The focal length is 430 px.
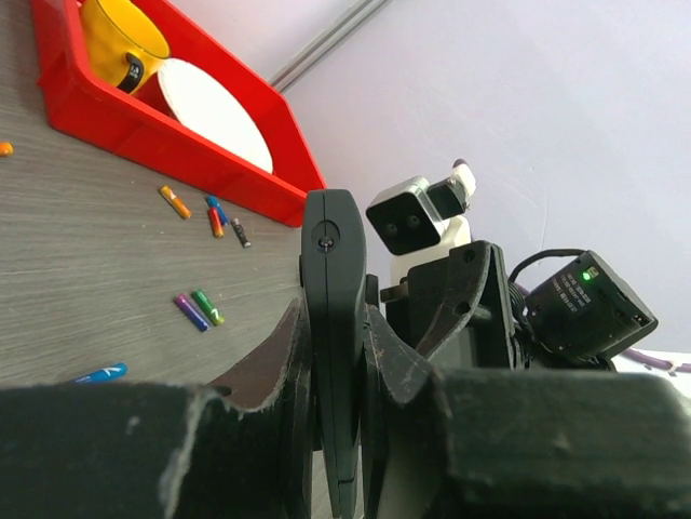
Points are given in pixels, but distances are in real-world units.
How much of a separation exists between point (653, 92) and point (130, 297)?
80.1cm

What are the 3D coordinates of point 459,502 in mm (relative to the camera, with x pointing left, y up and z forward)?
(-9, -19, 32)

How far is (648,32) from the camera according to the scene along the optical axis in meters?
0.668

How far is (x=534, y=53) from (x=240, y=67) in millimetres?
508

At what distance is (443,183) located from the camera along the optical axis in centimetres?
26.5

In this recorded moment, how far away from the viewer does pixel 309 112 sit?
88.3 cm

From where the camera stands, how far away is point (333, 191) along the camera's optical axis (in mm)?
94

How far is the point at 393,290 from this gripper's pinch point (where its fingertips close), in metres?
0.129

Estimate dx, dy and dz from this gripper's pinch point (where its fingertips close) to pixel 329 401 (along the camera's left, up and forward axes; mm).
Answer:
(1, -16, -46)

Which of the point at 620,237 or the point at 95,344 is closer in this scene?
the point at 95,344

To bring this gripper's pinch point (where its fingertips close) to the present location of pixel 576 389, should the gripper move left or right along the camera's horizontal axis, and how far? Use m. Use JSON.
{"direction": "right", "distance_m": 0.022}

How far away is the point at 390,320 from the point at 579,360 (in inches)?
4.75

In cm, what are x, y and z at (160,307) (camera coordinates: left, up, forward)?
(17.2, -4.2, 38.9)

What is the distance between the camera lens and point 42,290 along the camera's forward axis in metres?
0.305

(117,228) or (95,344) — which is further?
(117,228)

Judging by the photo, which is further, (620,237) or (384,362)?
(620,237)

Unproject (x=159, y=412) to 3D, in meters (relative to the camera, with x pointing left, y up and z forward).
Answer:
(0.014, -0.012, 0.033)

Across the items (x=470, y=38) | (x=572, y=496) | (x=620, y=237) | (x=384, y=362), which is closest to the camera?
(x=572, y=496)

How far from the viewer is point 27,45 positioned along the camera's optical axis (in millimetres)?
427

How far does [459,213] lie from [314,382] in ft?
0.634

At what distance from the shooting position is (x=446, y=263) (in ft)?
0.794

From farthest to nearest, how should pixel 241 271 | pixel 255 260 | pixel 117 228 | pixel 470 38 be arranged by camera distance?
pixel 470 38, pixel 255 260, pixel 241 271, pixel 117 228

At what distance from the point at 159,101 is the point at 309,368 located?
0.539 metres

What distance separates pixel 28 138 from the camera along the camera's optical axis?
1.204 feet

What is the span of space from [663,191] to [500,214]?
0.815 feet

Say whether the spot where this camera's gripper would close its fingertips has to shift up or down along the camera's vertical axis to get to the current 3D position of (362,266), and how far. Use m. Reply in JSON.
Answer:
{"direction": "up", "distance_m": 0.017}

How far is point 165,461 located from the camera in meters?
0.030
